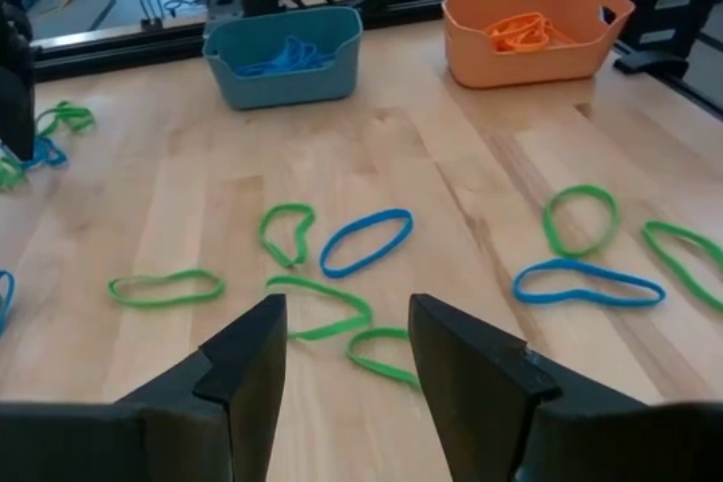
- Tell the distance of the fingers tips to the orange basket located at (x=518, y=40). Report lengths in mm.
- 406 millimeters
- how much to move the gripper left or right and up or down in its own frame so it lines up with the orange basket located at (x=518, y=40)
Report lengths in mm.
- right: 184 millimeters and up: 98 millimeters
